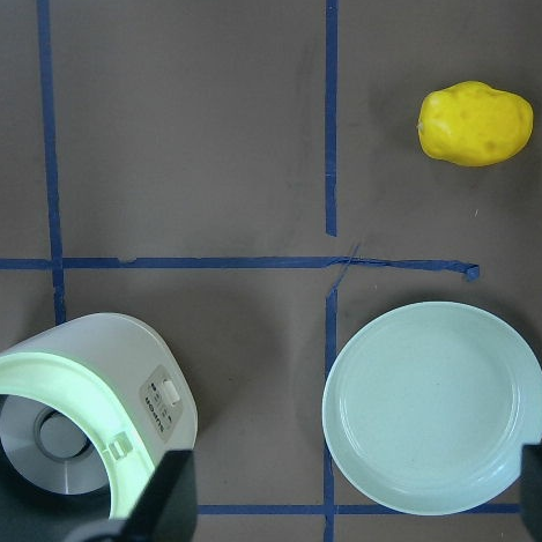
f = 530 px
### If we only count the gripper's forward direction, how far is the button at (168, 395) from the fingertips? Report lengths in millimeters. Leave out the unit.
248

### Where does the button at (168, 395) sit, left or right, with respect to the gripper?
left

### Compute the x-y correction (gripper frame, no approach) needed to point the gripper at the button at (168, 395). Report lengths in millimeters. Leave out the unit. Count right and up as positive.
-126, -66

